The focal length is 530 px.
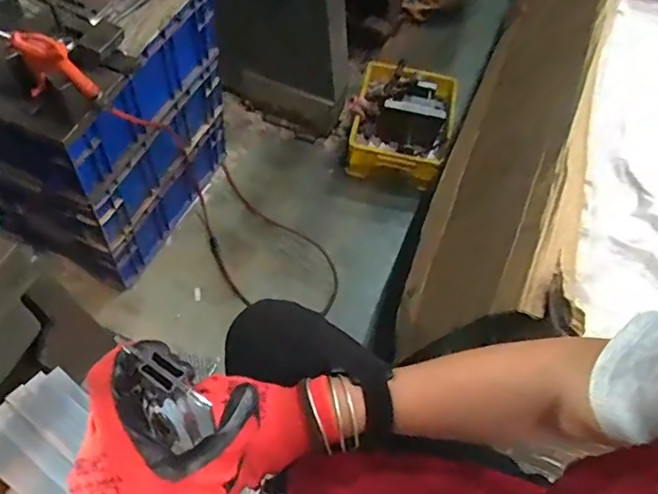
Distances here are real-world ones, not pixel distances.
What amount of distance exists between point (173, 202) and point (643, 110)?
942 mm

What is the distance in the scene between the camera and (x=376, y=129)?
4.630ft

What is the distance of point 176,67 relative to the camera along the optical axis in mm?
1015

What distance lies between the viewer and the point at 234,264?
1263 mm

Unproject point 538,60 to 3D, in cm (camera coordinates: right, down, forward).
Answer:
(28.7, -25.6, 74.8)

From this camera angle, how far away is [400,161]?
1.353m

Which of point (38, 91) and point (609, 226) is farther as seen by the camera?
point (38, 91)

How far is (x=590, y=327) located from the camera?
545mm

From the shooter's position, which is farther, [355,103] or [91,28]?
[355,103]

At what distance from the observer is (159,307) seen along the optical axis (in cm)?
116.5

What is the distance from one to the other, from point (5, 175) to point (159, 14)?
0.410 meters

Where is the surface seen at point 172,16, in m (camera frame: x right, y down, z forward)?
(-0.280, -0.413, 0.938)

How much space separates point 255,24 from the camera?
4.139ft

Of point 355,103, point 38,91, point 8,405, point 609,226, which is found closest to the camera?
point 8,405

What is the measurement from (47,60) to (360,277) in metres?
0.798

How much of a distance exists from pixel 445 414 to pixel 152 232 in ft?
3.065

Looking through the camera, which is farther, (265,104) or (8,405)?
(265,104)

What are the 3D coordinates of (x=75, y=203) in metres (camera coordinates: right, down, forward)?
(-0.449, -0.077, 0.916)

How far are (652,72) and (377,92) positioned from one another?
2.290 ft

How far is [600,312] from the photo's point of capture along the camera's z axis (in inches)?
21.12

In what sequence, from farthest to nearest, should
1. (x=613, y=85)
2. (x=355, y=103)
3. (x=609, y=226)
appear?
(x=355, y=103), (x=613, y=85), (x=609, y=226)

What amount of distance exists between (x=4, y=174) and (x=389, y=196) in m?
0.874

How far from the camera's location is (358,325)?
1.238m
